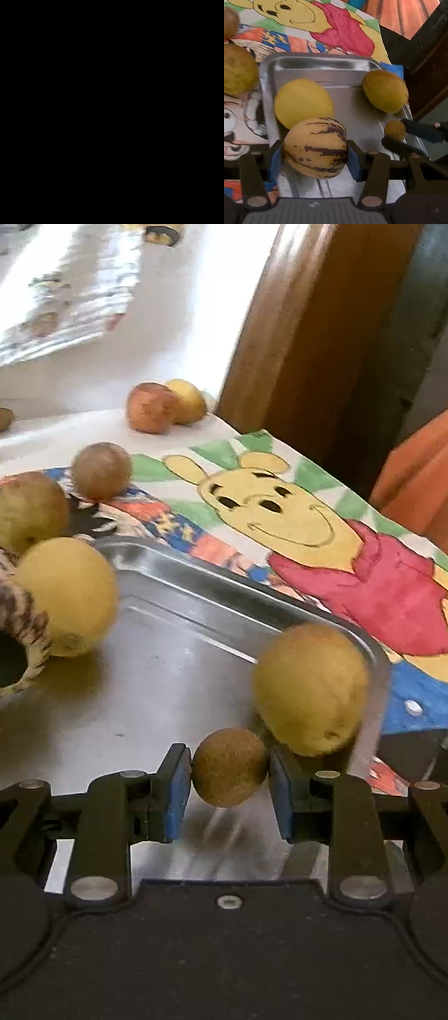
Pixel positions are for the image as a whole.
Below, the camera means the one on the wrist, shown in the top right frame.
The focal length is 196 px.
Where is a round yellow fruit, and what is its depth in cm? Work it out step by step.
Location: (303, 102)
Endpoints: (274, 109), (329, 94)
Size in pixels = √((329 − 274)² + (109 − 94)²) = 57 px
True size ≈ 5.5 cm
Distance = focal length × true size ÷ size in pixels = 196 × 5.5 ÷ 57 = 18.9 cm
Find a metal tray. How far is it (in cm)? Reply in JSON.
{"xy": [321, 65], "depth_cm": 27.9}
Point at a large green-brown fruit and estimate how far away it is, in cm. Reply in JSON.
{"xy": [230, 69], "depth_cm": 17.2}
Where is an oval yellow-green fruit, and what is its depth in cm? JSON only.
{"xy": [385, 91], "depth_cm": 23.6}
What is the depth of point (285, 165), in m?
0.170
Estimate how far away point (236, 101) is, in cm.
20.3
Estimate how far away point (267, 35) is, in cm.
28.1
